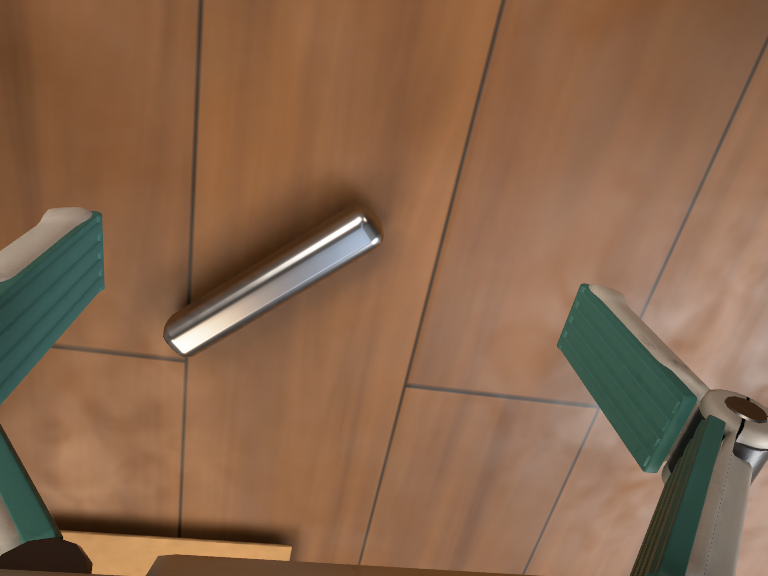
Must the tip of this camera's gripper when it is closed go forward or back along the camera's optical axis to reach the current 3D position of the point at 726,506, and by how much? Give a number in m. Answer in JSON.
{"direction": "back", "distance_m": 0.067}

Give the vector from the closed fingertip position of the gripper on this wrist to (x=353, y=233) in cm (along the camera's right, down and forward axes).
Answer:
(-0.1, -1.9, 3.4)

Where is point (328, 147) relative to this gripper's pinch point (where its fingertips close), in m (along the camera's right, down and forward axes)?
(-0.011, -0.052, 0.037)

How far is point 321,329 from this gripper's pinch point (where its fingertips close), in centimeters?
7.7

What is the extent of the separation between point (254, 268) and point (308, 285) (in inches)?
0.89

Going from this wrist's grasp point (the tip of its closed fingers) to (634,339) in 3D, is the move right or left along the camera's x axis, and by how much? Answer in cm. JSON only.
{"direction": "right", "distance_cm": 7.7}

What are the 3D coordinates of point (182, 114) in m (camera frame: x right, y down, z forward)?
(-0.072, -0.062, 0.200)

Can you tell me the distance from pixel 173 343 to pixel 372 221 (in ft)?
0.309

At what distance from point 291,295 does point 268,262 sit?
16 mm

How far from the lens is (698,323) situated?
0.259m

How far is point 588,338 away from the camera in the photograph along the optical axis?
0.169 metres

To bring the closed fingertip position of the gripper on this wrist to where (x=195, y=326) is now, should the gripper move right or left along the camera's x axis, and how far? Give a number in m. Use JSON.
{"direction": "left", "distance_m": 0.064}

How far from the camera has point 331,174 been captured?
0.701 feet

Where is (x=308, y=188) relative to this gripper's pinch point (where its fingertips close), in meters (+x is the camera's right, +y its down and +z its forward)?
(-0.019, -0.037, 0.043)

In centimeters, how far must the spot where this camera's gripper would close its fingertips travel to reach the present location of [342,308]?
7.0

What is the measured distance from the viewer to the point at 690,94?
21.0 cm

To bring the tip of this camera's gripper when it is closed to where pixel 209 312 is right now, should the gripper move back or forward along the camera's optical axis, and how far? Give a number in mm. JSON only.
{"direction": "forward", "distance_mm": 45}

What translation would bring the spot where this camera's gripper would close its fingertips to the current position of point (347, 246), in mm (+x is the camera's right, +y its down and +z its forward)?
(-3, -14, 36)

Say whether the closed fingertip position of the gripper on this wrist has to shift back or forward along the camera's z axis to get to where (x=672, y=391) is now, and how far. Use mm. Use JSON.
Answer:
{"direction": "back", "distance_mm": 41}

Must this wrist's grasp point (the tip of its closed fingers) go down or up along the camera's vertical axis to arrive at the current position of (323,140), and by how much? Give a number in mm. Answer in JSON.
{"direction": "up", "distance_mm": 54}
